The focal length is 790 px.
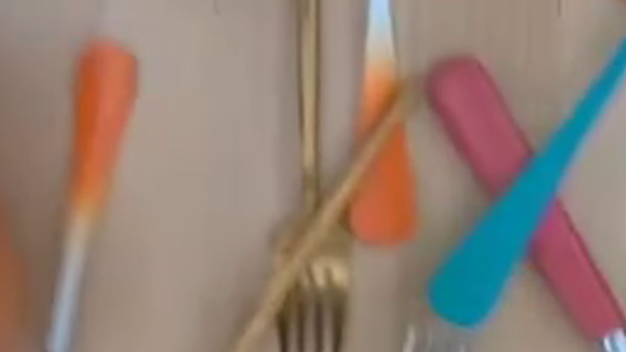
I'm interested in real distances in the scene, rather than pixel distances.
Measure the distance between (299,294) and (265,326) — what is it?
14 mm

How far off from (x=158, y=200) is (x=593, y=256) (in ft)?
0.45

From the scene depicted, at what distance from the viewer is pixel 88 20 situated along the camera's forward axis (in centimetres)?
25.1

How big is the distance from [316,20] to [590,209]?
0.10 metres

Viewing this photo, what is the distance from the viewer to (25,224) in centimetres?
24.5

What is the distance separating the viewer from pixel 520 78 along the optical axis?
9.62 inches

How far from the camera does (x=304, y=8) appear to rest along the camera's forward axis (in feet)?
0.81

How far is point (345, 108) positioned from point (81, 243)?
3.56 inches

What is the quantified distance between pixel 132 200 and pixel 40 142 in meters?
0.03

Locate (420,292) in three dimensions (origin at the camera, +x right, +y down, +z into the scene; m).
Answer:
(0.034, 0.036, 0.240)

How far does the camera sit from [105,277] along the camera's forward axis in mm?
244

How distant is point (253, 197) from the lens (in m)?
0.24

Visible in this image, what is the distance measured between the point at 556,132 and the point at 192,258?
0.388 feet

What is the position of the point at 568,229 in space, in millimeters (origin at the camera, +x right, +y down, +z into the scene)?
(77, 16, 232)

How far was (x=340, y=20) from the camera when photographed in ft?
0.81

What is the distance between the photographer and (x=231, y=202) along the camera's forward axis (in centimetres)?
24.5

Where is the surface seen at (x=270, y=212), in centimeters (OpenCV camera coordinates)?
(-1.3, 1.2, 24.4)

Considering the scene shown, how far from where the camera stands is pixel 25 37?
0.25 meters
